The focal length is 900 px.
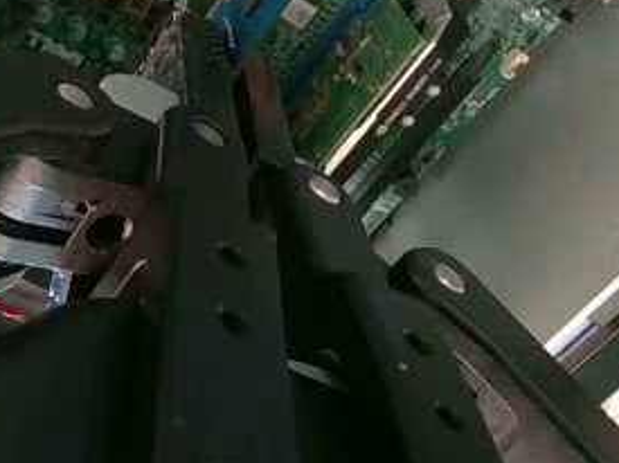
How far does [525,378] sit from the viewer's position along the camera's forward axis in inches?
4.49

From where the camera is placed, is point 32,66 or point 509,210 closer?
point 32,66

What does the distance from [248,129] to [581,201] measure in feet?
0.78

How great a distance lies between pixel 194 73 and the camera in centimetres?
14.6

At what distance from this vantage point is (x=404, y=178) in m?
0.43

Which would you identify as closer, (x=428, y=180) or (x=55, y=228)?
(x=55, y=228)

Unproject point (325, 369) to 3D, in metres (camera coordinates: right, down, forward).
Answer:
(0.001, 0.015, 0.102)

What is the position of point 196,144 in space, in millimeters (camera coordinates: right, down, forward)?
(-16, -12, 123)

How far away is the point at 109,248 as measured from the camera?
0.12m

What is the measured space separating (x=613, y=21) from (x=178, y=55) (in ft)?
0.89

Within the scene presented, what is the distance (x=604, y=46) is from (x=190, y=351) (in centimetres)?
33.3

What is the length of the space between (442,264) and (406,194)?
0.31 meters

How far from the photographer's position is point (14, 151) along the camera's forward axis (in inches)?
4.02

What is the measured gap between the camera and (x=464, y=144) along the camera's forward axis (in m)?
0.43

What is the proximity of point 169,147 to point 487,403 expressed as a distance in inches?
2.01

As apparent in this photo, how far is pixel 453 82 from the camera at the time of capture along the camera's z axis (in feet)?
1.32

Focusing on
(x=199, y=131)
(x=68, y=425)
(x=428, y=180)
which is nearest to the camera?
(x=68, y=425)

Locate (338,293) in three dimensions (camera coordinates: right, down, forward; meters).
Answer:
(0.003, 0.007, 0.107)

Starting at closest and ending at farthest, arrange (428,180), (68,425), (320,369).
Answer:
1. (68,425)
2. (320,369)
3. (428,180)

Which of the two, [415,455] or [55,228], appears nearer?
[415,455]

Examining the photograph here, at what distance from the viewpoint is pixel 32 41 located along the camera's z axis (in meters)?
0.37

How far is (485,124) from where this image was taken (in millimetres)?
419

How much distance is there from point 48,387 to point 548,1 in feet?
1.17
